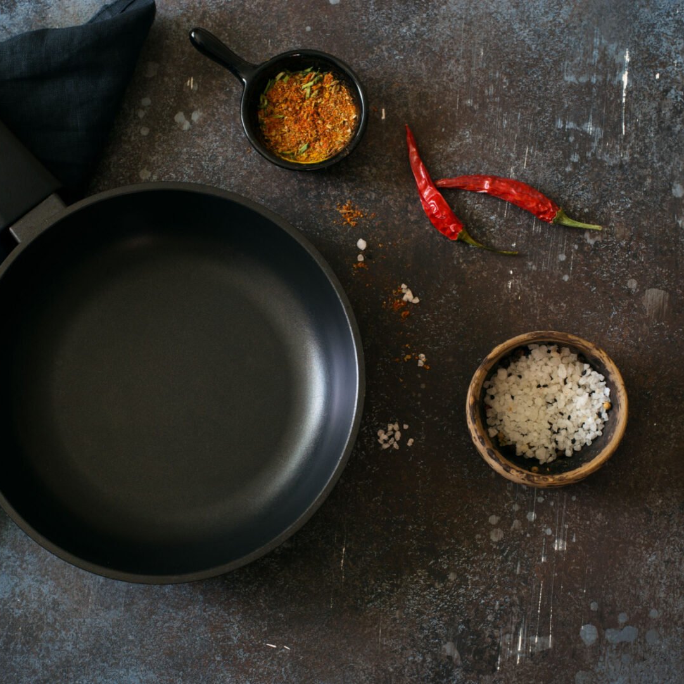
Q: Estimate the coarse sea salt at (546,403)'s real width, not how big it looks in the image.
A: Probably around 7.5 cm.
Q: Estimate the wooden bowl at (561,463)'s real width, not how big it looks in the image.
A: Probably around 9.5 cm.
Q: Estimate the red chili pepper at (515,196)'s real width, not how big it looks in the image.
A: Probably around 1.5 cm.
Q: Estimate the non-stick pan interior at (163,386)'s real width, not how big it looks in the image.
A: Probably around 24.2 cm.
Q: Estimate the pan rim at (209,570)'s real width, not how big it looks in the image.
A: Probably around 22.8 cm.
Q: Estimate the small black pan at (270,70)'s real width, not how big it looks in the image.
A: Probably around 6.6 cm.
